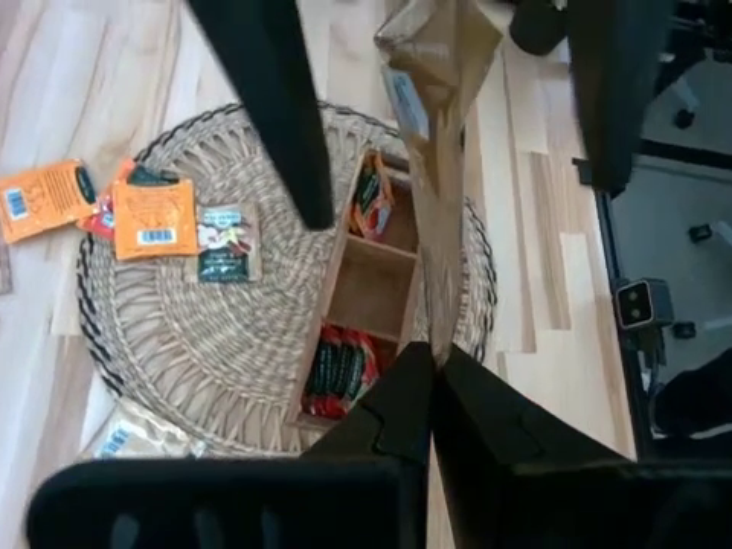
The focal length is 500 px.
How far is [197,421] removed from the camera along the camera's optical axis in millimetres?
400

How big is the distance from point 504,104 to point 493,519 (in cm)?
59.6

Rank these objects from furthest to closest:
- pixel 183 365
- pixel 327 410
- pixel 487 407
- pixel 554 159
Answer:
1. pixel 554 159
2. pixel 183 365
3. pixel 327 410
4. pixel 487 407

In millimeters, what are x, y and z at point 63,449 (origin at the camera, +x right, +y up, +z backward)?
(-228, -132, -377)

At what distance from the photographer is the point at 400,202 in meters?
0.481

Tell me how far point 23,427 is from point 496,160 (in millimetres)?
506

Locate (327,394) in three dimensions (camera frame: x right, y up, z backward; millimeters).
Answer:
(-28, -88, -362)

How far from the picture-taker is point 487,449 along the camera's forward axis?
63 millimetres

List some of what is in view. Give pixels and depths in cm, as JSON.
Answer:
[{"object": "pale brown tea sachet", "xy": [433, 170], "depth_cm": 9.7}]

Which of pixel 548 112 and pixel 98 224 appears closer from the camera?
pixel 98 224

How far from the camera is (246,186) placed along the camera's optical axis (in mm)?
479

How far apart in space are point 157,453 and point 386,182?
0.295m

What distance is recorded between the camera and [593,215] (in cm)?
56.0

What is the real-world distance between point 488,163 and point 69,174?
41.7cm

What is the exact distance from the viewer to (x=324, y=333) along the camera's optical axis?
0.382 m

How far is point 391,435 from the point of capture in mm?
65

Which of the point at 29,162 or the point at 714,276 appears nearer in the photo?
the point at 29,162

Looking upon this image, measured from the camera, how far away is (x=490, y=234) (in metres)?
0.522
